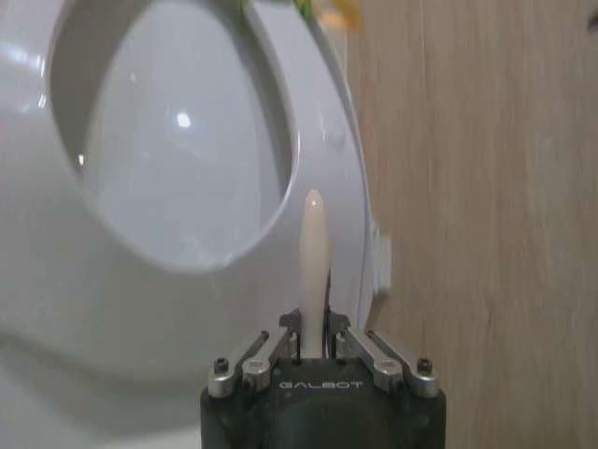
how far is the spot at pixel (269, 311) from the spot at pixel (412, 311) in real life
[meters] 0.386 m
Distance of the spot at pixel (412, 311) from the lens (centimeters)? 58.3 cm
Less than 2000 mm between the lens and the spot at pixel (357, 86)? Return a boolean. true
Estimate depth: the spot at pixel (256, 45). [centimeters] 38.1 cm
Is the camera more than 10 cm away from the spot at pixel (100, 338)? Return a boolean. true
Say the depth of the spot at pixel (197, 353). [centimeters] 26.5 cm
